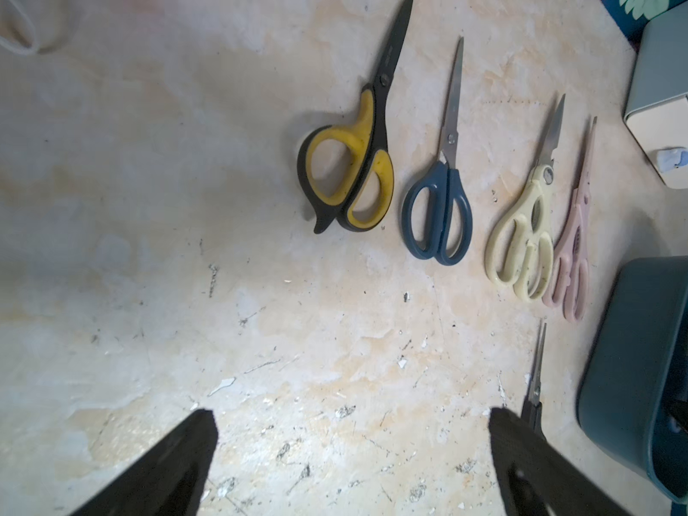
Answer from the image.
what depth is the point at (83, 440) at about 13.8 cm
the depth at the point at (618, 441)? about 27.3 cm
What distance separates the point at (326, 437) from the camera? about 18.8 cm
Can you tell how far the point at (269, 379) is from the camera? about 17.3 cm
